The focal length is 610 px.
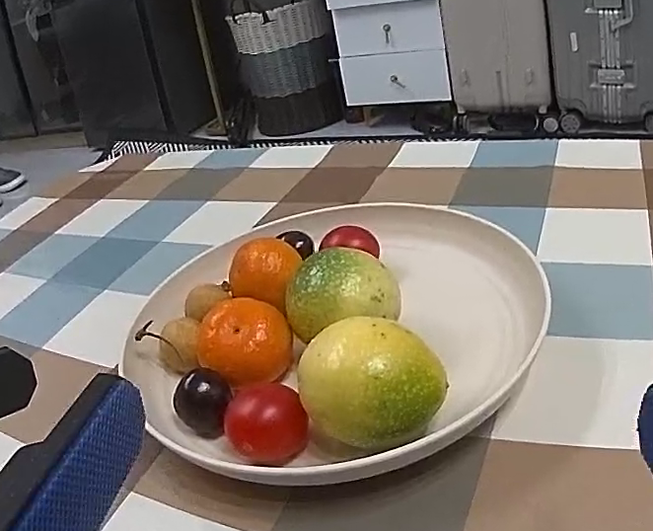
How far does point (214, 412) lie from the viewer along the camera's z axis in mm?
278

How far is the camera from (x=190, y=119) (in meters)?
2.63

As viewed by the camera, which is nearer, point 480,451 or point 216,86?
point 480,451

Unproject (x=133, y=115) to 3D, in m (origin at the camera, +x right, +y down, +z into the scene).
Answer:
(-0.904, -0.671, 2.646)

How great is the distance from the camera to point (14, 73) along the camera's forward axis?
305.0 cm

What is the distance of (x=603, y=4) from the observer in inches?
64.21

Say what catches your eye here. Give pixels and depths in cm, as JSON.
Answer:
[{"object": "cream plate", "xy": [492, 282], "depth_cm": 34.3}, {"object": "yellow-green fruit", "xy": [371, 381], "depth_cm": 23.6}]

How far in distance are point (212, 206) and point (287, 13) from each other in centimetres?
187.6

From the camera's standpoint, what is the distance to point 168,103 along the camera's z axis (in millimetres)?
2524

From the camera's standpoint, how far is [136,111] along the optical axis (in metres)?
2.62

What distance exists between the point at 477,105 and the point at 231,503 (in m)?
1.98

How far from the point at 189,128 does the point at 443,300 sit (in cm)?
248.1

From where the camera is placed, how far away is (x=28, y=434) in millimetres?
319

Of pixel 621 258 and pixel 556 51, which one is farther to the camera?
pixel 556 51

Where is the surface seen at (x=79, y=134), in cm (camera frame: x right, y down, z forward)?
(-137.1, -68.6, 308.0)

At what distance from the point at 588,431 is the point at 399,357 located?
95 millimetres

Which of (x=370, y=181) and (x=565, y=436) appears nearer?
(x=565, y=436)

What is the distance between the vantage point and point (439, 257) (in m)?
0.38
